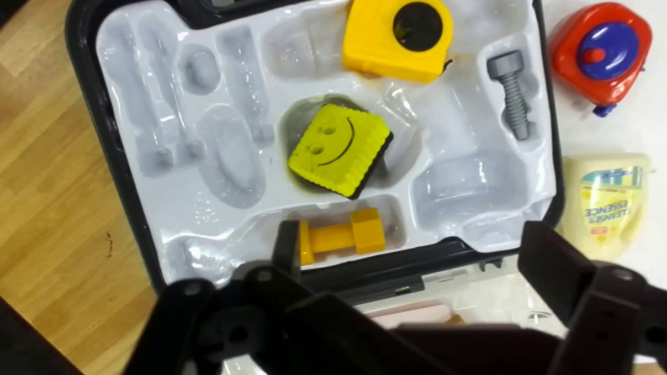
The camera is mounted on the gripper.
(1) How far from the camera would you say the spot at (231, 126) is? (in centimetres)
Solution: Roughly 25.2 cm
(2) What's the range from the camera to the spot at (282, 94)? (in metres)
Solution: Roughly 0.243 m
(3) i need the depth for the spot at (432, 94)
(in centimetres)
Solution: Roughly 26.5 cm
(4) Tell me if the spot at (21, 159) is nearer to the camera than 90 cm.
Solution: Yes
